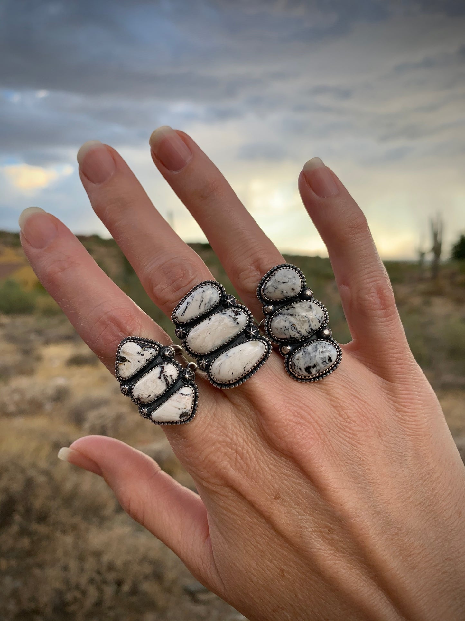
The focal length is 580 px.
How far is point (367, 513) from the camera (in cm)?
17.5
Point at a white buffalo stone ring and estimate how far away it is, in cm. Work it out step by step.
Location: (297, 324)
Edges: (273, 268), (321, 379)
Apparent size = √((321 − 273)² + (379 − 268)²) = 121 px
Real size ≈ 3.6 cm
Depth = focal length × real size / apparent size = 580 × 3.6 / 121 = 17.3 cm
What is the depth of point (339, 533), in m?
0.173
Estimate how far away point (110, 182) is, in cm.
19.2
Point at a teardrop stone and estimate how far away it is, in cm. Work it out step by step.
Location: (237, 361)
Edges: (212, 377), (265, 344)
Apparent size = √((265 − 212)² + (377 − 344)²) = 62 px
Real size ≈ 1.8 cm
Depth = focal length × real size / apparent size = 580 × 1.8 / 62 = 16.8 cm
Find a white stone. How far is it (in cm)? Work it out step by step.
Location: (216, 330)
Edges: (188, 346), (246, 314)
Apparent size = √((246 − 188)² + (346 − 314)²) = 66 px
Real size ≈ 1.9 cm
Depth = focal length × real size / apparent size = 580 × 1.9 / 66 = 16.7 cm
